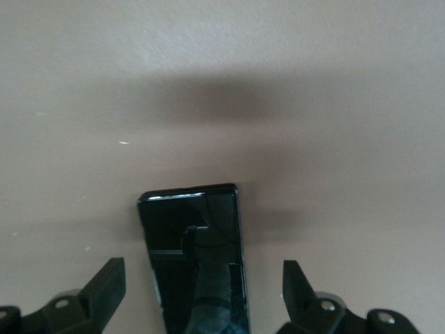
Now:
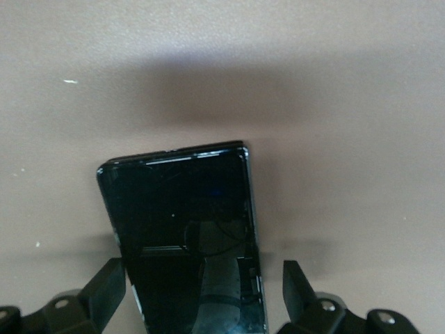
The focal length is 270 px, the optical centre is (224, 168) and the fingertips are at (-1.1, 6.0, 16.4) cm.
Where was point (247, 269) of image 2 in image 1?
[238, 274]
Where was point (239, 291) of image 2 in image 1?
[230, 294]
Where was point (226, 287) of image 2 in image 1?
[217, 290]
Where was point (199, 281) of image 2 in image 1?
[193, 284]
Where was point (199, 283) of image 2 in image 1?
[193, 286]
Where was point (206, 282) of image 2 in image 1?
[200, 285]
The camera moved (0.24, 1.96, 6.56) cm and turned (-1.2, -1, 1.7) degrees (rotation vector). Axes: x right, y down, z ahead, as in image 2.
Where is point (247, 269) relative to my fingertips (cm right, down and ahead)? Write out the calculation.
Match in image 1: (238, 274)
Lens distortion: small
Corrected for the turn = (238, 274) rotated by (1.2, 1, -1.7) degrees = (246, 267)
Parallax in y = 267 - 269 = -2 px, too small to triangulate
Estimated depth ~ 14.4 cm
Right of the camera = (x - centre x) * depth / focal length = (247 - 224) * 14.4 / 270 = 1.2 cm
Down from the camera = (y - centre y) * depth / focal length = (269 - 168) * 14.4 / 270 = 5.4 cm
From the fingertips = (right, down, depth) - fingertips = (1.2, 5.4, 14.4) - (-1.1, 6.0, 16.4) = (2.3, -0.6, -2.0) cm
Between the fingers? maybe
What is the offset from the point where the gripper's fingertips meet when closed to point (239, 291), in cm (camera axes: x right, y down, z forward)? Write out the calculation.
Match in image 1: (230, 294)
Lens distortion: small
Corrected for the turn = (230, 294) rotated by (1.2, 1, -1.7) degrees = (238, 287)
Parallax in y = 287 - 291 = -4 px, too small to triangulate
Estimated depth ~ 14.9 cm
Right of the camera = (x - centre x) * depth / focal length = (239 - 224) * 14.9 / 270 = 0.8 cm
Down from the camera = (y - centre y) * depth / focal length = (291 - 168) * 14.9 / 270 = 6.8 cm
From the fingertips = (right, down, depth) - fingertips = (0.8, 6.8, 14.9) - (-1.1, 6.0, 16.4) = (1.9, 0.8, -1.5) cm
Between the fingers? yes
